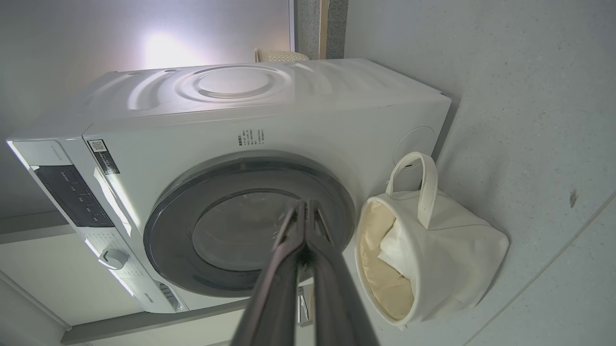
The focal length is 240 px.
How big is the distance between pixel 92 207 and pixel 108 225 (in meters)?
0.050

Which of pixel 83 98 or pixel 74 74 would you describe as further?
pixel 74 74

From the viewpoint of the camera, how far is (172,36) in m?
1.075

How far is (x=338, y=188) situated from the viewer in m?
0.498

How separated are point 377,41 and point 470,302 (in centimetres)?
81.9

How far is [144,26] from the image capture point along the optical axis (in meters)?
1.024

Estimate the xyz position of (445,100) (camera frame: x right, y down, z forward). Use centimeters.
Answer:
(29.6, -15.3, 49.6)

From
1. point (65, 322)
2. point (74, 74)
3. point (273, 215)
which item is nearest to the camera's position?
point (273, 215)

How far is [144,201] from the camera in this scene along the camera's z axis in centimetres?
44.7

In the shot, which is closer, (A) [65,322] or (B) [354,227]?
(B) [354,227]

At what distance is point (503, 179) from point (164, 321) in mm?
2401

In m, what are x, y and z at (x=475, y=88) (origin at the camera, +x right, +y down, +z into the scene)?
(0.363, -0.180, 0.497)

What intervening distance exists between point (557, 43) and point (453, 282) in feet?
1.404

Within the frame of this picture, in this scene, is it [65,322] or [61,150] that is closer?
[61,150]

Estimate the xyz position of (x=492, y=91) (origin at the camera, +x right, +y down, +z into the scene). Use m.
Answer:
(0.371, -0.162, 0.461)

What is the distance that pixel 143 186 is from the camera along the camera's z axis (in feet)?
1.409

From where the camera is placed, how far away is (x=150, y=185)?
17.05 inches

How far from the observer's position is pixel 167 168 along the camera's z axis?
42.7 centimetres

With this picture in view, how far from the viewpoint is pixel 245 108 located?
44.0cm

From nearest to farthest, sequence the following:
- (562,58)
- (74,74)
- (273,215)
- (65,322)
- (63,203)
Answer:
(562,58) < (63,203) < (273,215) < (74,74) < (65,322)

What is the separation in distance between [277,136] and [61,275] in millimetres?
1887

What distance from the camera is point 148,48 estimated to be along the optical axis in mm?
1072

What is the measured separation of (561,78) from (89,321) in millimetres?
2730
